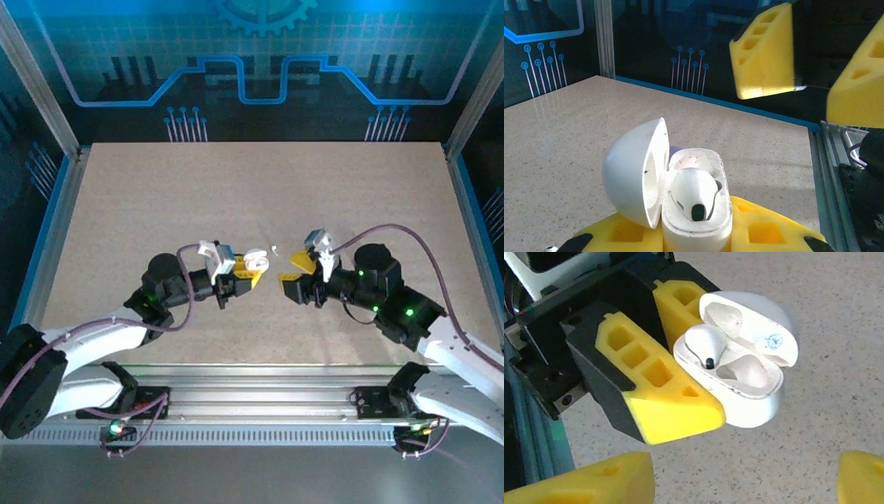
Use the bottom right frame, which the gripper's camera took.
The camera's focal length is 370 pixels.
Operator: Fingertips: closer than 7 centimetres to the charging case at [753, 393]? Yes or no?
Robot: yes
